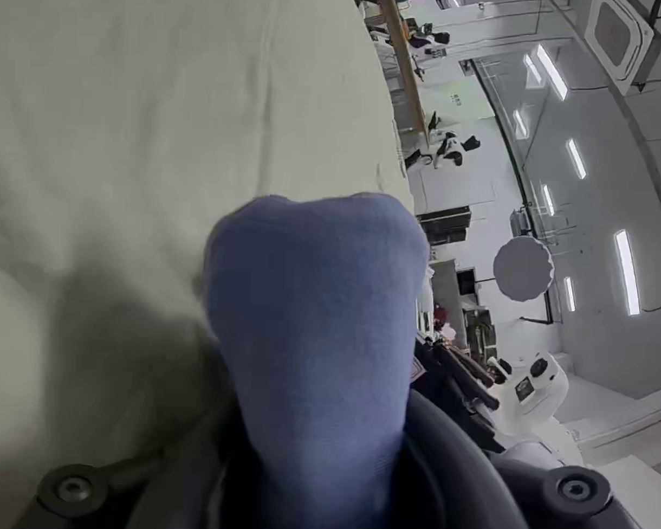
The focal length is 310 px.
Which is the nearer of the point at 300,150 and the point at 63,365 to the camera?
the point at 63,365

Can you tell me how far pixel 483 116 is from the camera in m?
4.520

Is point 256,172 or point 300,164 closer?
point 256,172

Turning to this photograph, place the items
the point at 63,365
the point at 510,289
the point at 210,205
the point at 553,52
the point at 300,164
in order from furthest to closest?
the point at 553,52 → the point at 510,289 → the point at 300,164 → the point at 210,205 → the point at 63,365

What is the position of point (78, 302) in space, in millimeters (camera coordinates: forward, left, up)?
(62, 64, -11)

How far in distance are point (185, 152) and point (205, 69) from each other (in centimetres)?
4.5

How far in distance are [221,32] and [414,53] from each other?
4802mm

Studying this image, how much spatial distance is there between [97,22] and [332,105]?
10.92 inches

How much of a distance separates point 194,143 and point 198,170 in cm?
1.1

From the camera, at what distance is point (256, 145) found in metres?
0.152

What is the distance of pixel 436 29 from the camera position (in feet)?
16.982

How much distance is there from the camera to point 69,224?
60 mm

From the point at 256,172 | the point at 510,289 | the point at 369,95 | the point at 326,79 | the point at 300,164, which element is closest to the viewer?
the point at 256,172

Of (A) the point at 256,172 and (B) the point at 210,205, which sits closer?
(B) the point at 210,205

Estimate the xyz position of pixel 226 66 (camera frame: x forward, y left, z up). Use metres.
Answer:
(0.127, 0.052, 0.098)

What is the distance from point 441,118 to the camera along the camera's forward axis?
474.6cm

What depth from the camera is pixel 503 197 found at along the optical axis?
7.089m

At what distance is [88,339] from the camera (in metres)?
0.063

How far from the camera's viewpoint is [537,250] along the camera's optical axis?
132.45 inches

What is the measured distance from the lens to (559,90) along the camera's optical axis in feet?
12.404

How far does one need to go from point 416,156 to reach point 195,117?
465.3 cm

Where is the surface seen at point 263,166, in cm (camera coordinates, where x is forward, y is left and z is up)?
(15.8, 3.6, 5.2)

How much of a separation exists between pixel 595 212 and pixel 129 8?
7.814 meters
